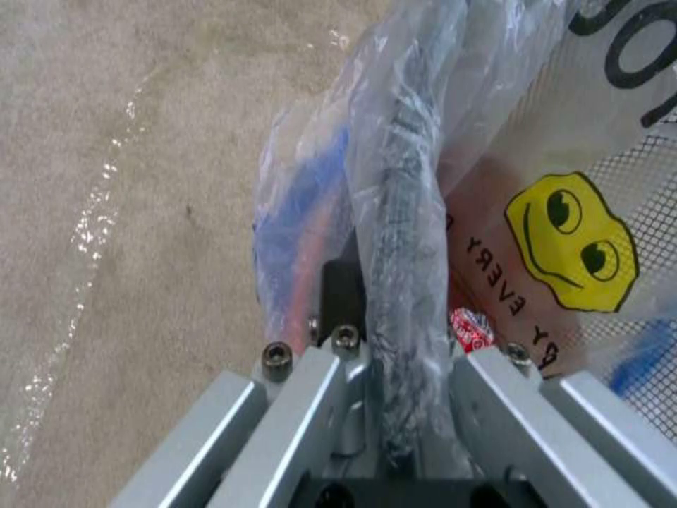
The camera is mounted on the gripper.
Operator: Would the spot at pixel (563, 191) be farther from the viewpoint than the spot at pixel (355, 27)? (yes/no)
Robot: No.
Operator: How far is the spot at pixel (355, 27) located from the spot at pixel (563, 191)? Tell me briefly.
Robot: Just about 61.1 cm.
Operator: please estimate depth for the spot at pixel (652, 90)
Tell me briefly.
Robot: Depth: 14.1 cm.
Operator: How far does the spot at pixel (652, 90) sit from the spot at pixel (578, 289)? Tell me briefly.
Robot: 8.8 cm
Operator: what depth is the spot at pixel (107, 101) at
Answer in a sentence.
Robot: Its depth is about 51.5 cm.
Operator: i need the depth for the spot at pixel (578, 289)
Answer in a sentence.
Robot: The spot at pixel (578, 289) sits about 20.0 cm away.
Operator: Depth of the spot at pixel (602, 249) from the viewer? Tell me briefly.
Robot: Roughly 18.5 cm from the viewpoint.
